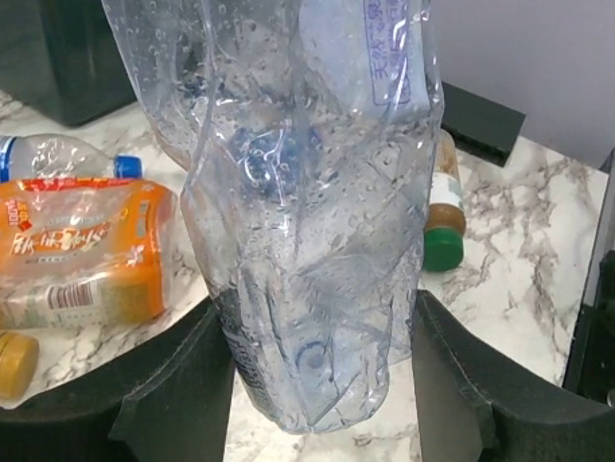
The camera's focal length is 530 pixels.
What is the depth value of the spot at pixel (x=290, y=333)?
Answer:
Somewhere near 11.6 cm.
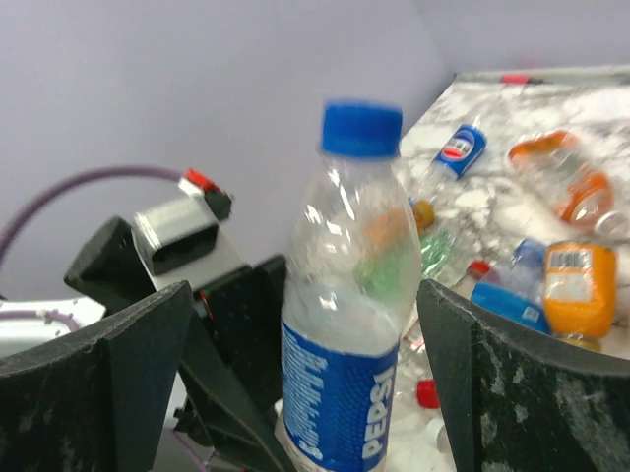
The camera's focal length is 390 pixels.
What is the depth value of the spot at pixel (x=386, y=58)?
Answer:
Somewhere near 79.9 cm.
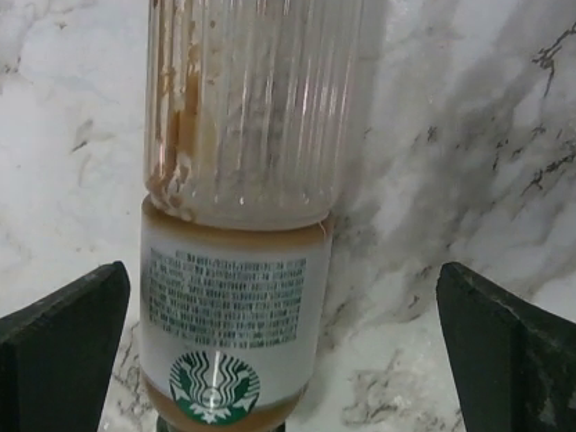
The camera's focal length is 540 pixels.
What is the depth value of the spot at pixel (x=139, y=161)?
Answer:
Somewhere near 18.6 cm.
